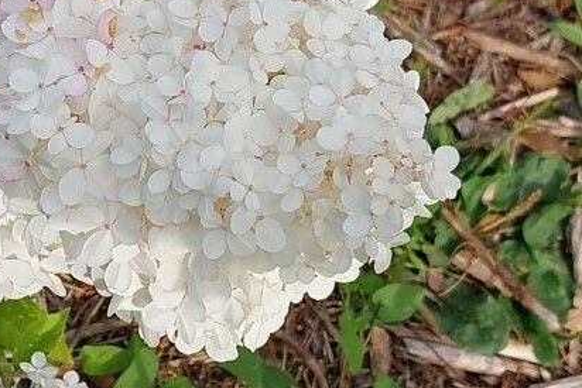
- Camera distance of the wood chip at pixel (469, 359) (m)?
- Around 0.839 m.
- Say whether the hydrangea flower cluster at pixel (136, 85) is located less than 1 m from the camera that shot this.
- Yes.
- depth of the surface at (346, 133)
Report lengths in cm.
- Around 50.6 cm.
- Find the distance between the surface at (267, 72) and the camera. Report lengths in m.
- Around 0.520 m.
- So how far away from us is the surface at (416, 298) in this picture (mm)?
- Around 825 mm.
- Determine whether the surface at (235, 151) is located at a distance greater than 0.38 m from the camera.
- Yes.
